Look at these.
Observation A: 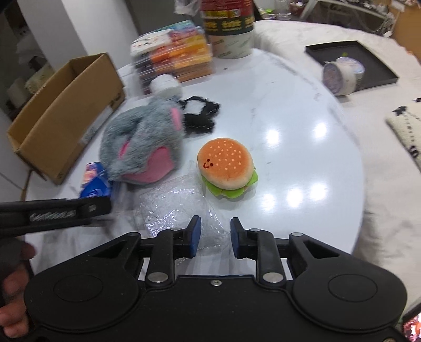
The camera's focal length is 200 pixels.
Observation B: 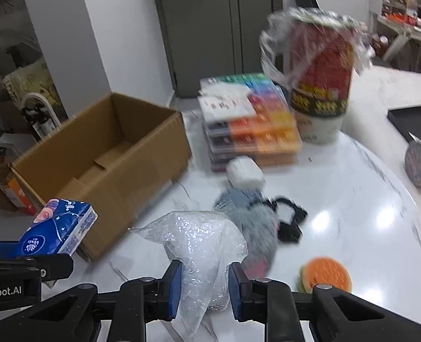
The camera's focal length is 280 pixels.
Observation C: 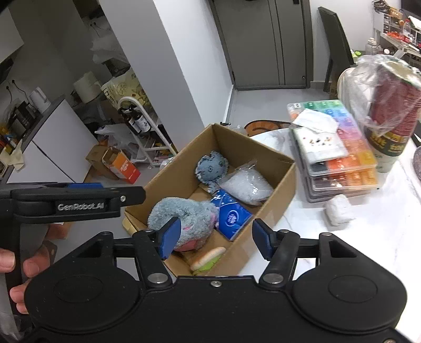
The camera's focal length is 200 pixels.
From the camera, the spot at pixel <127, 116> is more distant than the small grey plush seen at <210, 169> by 67.8 cm.
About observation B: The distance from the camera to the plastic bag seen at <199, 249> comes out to 14.0 cm.
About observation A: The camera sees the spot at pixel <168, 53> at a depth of 27.3 cm.
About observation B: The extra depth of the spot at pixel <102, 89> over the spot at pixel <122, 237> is 68.8 cm.
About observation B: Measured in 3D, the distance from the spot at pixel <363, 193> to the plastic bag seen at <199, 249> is 31.0 cm.
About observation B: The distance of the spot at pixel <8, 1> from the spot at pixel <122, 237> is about 305.7 cm.
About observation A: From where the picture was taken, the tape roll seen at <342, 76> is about 51.8 cm away.
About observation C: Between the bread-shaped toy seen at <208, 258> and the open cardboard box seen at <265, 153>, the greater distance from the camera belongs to the open cardboard box.
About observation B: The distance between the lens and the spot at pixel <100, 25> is 90.8 cm.
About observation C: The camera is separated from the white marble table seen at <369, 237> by 23.5 cm.
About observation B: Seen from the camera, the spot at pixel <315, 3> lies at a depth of 117.4 cm.
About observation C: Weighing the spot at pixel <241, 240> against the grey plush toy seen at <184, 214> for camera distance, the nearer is the spot at pixel <241, 240>.
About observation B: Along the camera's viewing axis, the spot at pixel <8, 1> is 187.9 cm out.
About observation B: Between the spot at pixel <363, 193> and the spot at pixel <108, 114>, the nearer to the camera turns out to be the spot at pixel <363, 193>.
